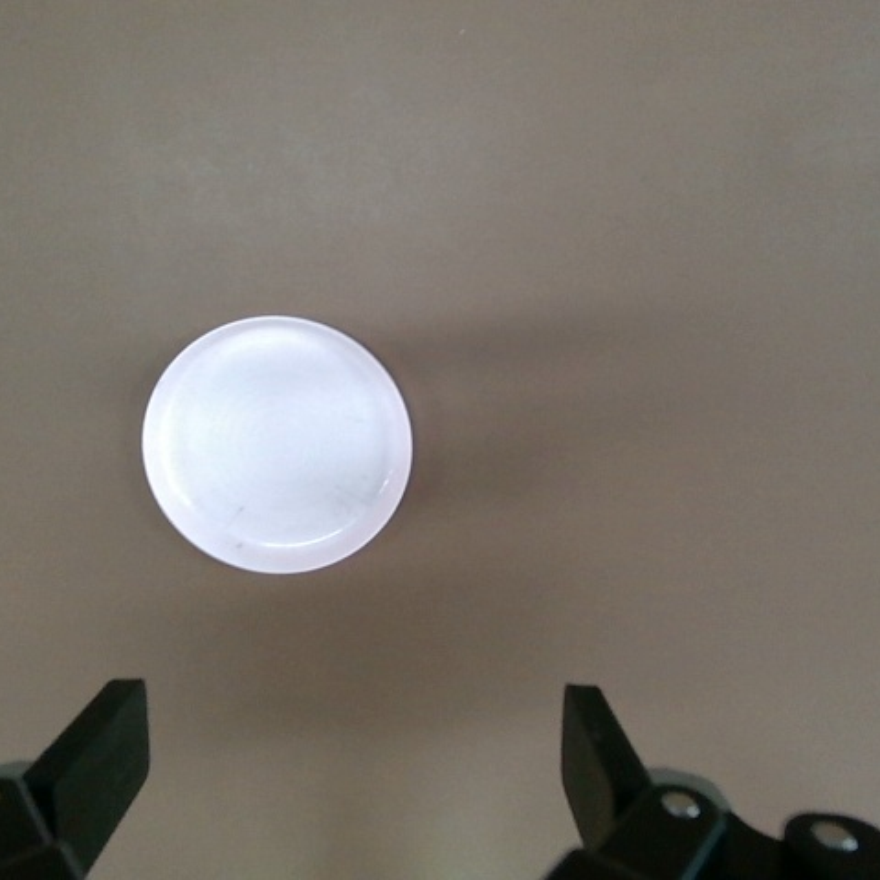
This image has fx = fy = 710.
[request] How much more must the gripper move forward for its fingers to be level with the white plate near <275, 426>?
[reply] roughly 34.8 cm
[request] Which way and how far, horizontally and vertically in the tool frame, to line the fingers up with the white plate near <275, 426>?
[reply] left by 8.0 cm, up by 3.2 cm
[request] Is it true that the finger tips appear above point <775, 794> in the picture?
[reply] yes
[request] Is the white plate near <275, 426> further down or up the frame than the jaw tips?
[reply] up
